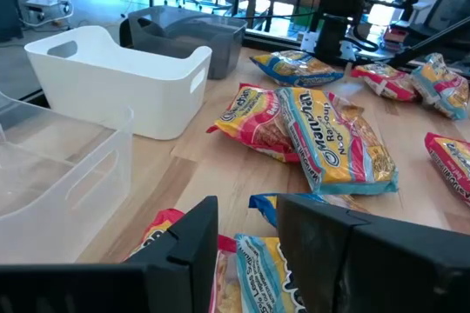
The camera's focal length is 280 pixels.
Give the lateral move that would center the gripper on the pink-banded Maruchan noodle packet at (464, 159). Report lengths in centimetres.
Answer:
27.6 centimetres right
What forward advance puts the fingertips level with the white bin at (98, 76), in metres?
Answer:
0.219 metres
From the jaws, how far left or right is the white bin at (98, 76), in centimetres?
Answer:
14.3 centimetres left
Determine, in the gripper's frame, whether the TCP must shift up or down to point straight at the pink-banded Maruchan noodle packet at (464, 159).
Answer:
down
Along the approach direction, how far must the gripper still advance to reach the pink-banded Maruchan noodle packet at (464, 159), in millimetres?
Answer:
212 millimetres
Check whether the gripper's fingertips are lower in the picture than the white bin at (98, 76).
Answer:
yes
